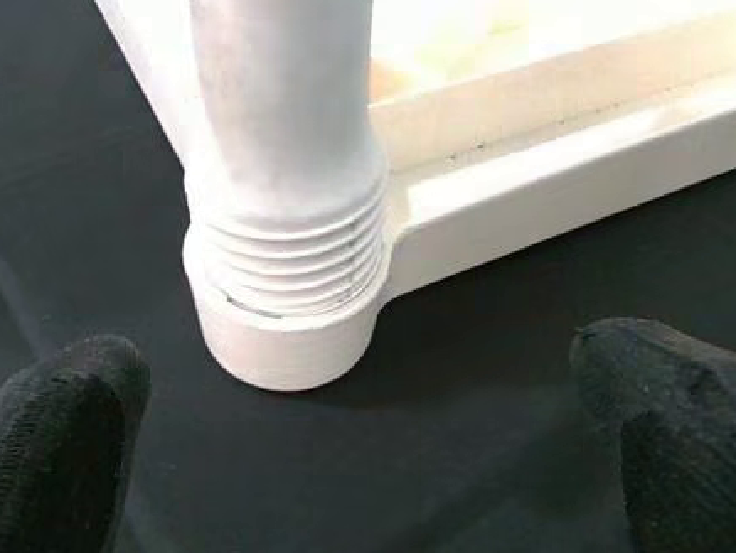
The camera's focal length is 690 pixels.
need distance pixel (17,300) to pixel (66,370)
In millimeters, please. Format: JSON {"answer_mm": 152}
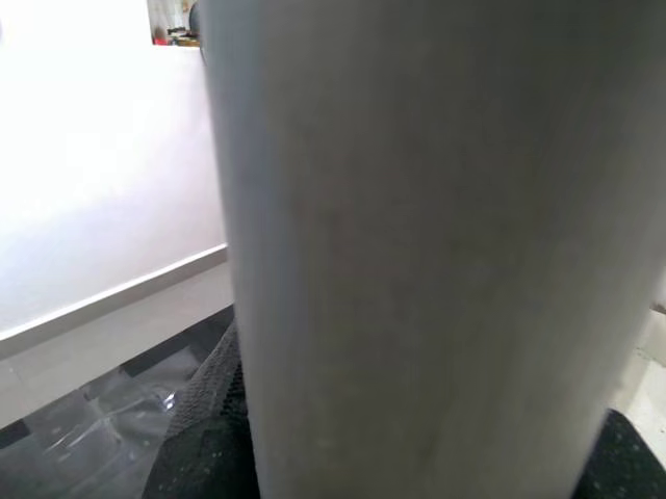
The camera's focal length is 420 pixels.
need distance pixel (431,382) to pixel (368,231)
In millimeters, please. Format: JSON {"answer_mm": 18}
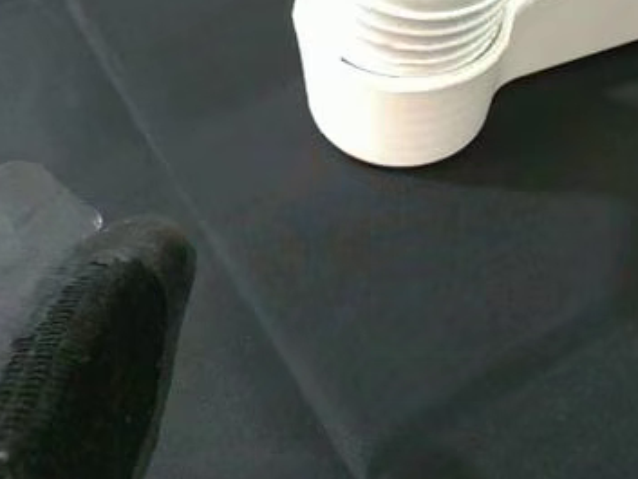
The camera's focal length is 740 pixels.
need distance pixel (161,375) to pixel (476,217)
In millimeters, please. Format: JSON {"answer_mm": 127}
